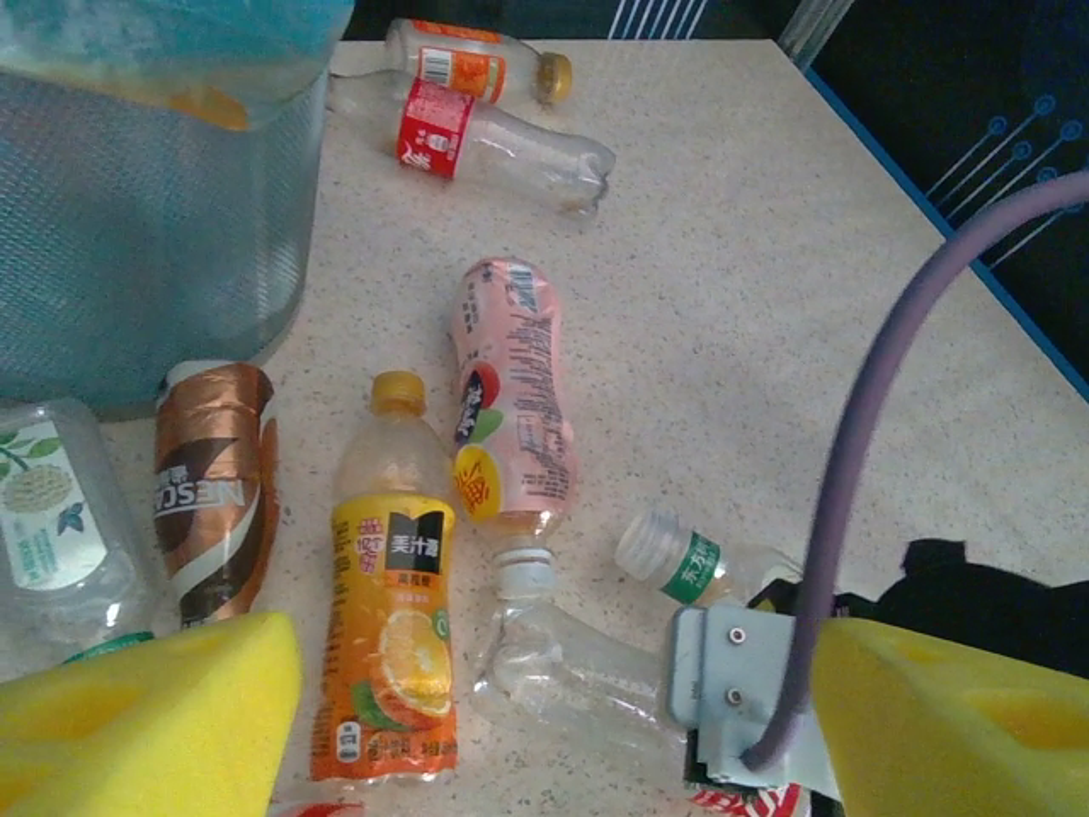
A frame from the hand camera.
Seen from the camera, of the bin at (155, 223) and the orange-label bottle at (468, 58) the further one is the orange-label bottle.
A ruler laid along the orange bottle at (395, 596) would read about 0.200 meters.
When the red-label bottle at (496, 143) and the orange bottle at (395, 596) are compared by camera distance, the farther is the red-label bottle.
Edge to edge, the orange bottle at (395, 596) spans 0.055 meters.
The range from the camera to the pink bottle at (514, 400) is 0.364 meters.
